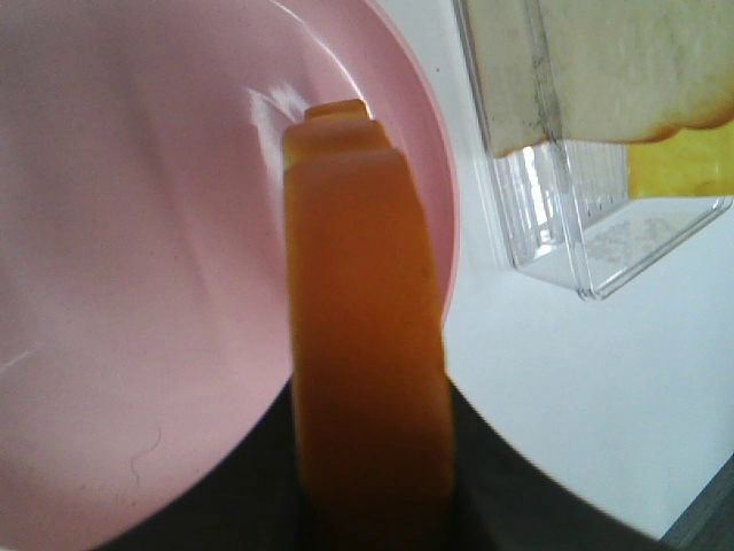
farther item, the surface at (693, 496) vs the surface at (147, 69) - the surface at (693, 496)
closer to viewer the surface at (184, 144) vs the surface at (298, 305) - the surface at (298, 305)
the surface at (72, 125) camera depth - 18.1 centimetres
